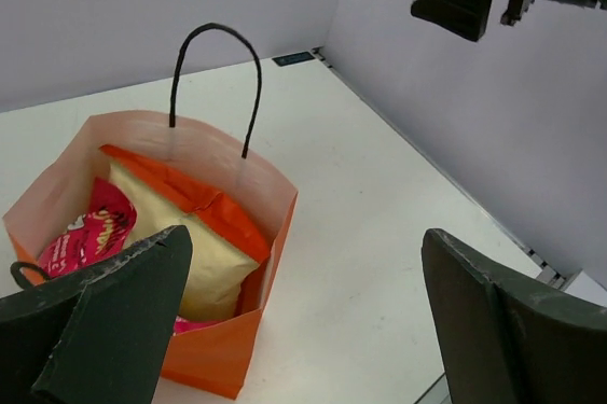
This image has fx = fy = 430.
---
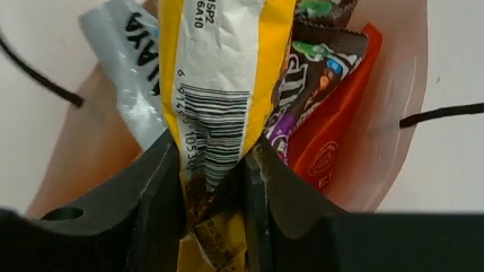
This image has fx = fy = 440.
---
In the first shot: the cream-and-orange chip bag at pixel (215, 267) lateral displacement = left: 7.8 centimetres
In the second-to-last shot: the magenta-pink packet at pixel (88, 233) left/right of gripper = left
